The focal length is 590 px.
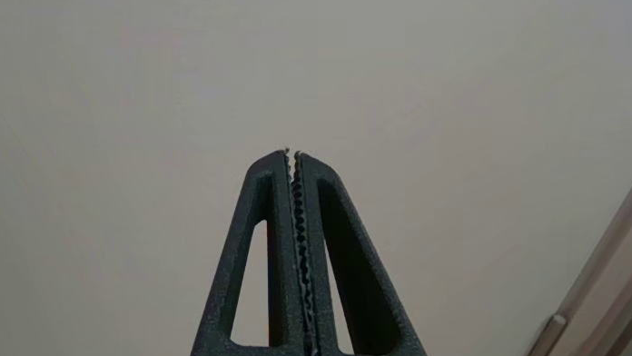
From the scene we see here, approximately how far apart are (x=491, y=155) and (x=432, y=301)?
189 millimetres

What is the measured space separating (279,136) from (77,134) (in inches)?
6.89

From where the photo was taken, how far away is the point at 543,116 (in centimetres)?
53.8

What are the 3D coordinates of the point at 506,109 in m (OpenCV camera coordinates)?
(0.160, -0.058, 0.529)

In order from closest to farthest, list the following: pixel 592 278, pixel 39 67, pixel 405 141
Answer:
1. pixel 39 67
2. pixel 405 141
3. pixel 592 278

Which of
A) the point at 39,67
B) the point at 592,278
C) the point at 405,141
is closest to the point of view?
the point at 39,67

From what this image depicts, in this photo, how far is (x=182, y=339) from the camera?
65.0cm

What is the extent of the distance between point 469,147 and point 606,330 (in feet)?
0.989

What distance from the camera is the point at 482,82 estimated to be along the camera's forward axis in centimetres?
51.1

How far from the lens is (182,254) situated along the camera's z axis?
0.578 m

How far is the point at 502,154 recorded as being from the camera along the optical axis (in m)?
0.556

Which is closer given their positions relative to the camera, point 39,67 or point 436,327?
point 39,67

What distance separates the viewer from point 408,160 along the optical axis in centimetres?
54.7

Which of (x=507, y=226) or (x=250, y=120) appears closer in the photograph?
(x=250, y=120)

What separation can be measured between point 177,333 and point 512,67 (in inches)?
17.02

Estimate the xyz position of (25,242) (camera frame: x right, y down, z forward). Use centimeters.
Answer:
(-28.5, 6.4, 54.3)

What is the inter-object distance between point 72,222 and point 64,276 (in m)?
0.073

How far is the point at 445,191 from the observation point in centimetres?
57.3

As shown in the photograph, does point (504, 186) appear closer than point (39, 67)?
No

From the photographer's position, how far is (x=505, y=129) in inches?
21.27

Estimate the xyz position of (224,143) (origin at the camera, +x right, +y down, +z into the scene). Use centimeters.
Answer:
(-8.1, -3.0, 51.1)

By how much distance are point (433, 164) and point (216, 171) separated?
0.646ft

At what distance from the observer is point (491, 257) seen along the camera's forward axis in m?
0.630
